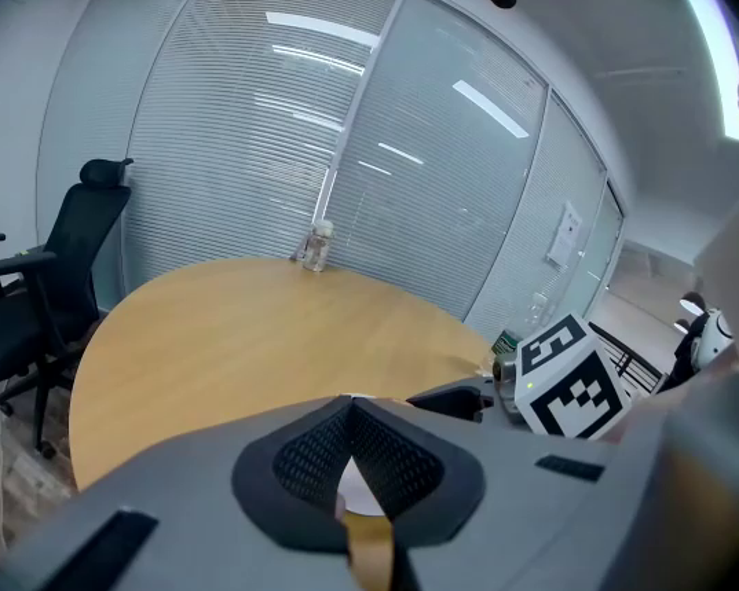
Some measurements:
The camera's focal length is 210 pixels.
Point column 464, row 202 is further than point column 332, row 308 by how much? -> ~47.9cm.
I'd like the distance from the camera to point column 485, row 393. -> ~17.6cm.
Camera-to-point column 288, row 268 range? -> ~63.5cm.
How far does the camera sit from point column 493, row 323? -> ~132.8cm.
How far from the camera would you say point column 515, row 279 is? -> ~122.4cm.
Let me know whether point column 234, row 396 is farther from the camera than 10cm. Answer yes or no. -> Yes.
